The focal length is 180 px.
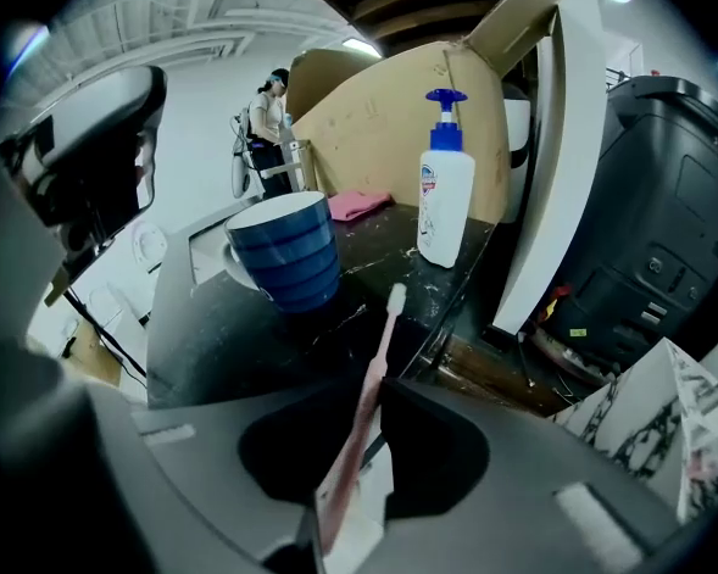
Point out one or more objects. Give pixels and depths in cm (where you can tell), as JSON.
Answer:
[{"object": "blue-capped soap bottle", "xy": [446, 209], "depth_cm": 15.5}, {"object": "pink toothbrush", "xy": [372, 385]}]

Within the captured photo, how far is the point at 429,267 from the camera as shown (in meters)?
0.198

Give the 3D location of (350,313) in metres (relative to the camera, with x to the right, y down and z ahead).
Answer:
(-0.008, 0.023, 0.161)

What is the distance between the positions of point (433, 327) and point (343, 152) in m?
0.437

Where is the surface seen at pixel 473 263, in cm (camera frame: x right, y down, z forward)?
(13.5, -2.8, 19.4)

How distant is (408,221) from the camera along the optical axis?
0.998 ft

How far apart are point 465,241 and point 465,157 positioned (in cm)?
13.3

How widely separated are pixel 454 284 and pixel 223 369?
22.6 centimetres

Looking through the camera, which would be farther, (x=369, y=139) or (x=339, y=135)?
(x=339, y=135)

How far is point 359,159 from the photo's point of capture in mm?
366

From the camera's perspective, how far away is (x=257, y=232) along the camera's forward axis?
3.97 inches

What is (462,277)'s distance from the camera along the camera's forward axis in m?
0.179

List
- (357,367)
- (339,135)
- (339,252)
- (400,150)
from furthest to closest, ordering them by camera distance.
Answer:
(339,135), (400,150), (339,252), (357,367)

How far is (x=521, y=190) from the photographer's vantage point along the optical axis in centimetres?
79.0

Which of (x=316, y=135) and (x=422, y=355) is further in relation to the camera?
(x=316, y=135)

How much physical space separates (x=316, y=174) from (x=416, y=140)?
35.1cm

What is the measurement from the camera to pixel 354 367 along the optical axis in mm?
127

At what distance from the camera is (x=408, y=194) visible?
13.84 inches
